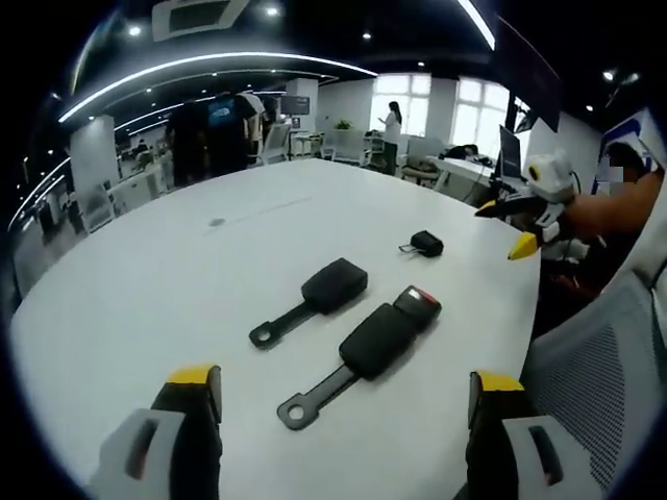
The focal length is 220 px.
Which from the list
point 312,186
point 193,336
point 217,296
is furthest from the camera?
point 312,186

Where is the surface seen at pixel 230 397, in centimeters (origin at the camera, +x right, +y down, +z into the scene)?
(-10.2, 12.0, 15.7)

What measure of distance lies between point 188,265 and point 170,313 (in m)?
0.103

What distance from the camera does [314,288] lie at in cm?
24.7

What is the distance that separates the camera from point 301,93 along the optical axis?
421.5 centimetres

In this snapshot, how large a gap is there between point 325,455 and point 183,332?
0.201 metres

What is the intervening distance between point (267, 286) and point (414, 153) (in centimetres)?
322.0

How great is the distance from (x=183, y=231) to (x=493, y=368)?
22.74 inches

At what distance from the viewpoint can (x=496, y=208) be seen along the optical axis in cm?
28.8

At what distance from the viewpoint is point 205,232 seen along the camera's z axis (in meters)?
0.379

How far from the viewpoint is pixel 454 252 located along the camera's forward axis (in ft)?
1.247

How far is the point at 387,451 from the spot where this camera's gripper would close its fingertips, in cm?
10.0

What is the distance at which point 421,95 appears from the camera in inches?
127.21

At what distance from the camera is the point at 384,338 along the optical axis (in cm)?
19.9

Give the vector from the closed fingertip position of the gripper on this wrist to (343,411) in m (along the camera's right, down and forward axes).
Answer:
(-0.003, 0.067, 0.045)

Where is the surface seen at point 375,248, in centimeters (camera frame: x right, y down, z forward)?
(5.6, -3.0, 36.7)

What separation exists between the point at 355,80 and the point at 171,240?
18.919 ft

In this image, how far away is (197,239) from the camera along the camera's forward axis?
35.9cm

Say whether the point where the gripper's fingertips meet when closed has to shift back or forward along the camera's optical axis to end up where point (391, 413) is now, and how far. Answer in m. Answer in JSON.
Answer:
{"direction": "forward", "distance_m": 0.044}

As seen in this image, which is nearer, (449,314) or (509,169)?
(449,314)

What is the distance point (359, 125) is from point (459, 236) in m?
5.117

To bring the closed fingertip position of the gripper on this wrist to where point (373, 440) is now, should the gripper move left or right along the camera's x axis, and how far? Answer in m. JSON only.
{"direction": "right", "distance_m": 0.022}

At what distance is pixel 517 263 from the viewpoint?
375 mm

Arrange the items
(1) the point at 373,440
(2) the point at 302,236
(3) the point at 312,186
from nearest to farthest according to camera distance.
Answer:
1. (1) the point at 373,440
2. (2) the point at 302,236
3. (3) the point at 312,186

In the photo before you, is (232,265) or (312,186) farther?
(312,186)

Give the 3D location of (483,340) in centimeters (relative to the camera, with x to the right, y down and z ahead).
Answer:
(17.5, 9.2, 22.4)

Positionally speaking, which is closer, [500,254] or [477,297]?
[477,297]
